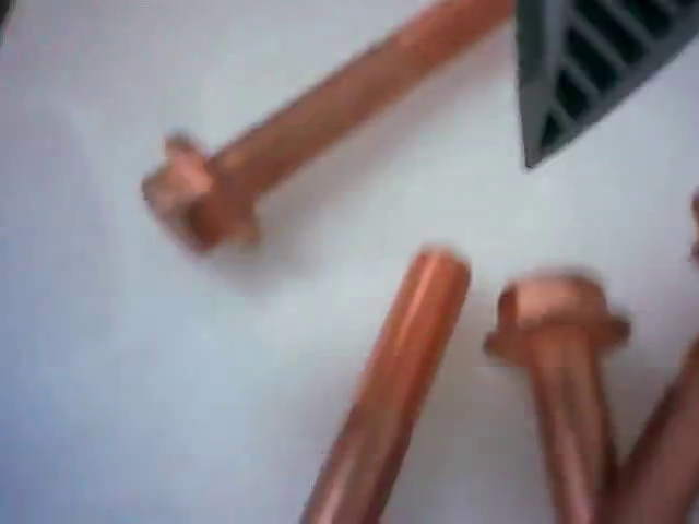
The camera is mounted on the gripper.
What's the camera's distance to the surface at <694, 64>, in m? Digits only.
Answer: 0.156
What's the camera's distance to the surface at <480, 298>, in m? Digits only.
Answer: 0.189
